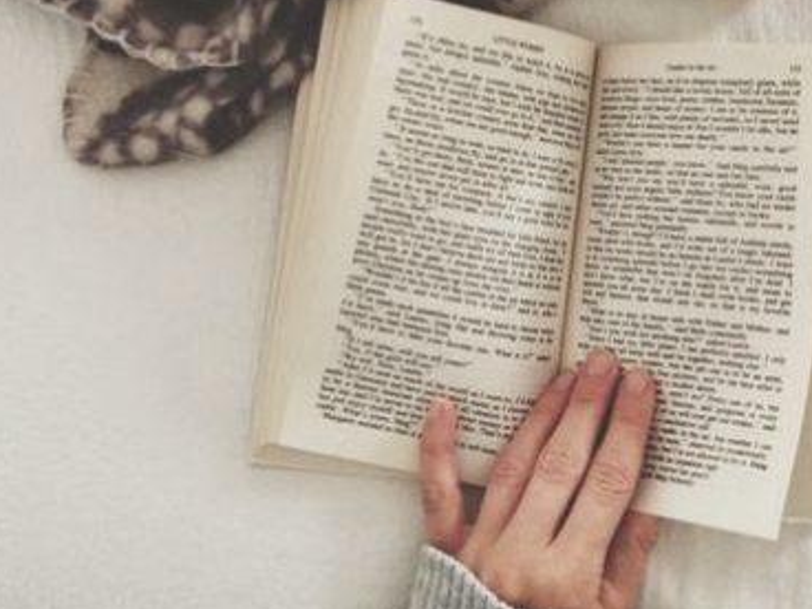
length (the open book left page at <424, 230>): 6.7 in
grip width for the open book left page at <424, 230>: 4.4 in
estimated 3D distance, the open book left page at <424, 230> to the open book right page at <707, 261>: 4.2 in
